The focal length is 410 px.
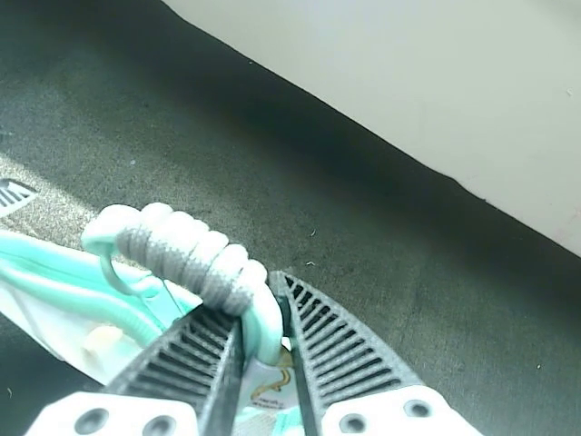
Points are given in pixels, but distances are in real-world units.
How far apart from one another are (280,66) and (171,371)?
425mm

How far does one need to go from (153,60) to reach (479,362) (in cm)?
45.6

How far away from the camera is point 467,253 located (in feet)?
1.443

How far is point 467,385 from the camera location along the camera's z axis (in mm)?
370

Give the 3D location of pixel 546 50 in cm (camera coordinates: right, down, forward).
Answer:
(19.4, -13.3, 32.5)

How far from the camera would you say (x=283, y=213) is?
404 millimetres

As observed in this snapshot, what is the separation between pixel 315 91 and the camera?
46.2 cm

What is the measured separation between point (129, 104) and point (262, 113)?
13.8 centimetres

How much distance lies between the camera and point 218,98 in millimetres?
452

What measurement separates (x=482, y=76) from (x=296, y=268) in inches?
9.40

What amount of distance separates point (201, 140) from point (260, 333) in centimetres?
34.2

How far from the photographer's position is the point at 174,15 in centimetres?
49.2

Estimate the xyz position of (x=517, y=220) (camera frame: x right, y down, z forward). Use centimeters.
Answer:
(25.2, 0.2, 48.0)

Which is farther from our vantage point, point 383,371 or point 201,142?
point 201,142

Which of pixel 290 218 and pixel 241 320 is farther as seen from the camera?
pixel 290 218

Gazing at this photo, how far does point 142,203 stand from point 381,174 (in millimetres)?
254

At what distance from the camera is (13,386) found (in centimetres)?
28.0

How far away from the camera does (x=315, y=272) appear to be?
0.383m

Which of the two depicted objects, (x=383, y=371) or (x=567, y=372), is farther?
(x=567, y=372)

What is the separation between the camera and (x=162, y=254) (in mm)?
104

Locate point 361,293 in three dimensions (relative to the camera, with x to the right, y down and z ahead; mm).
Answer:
(56, 71, 386)
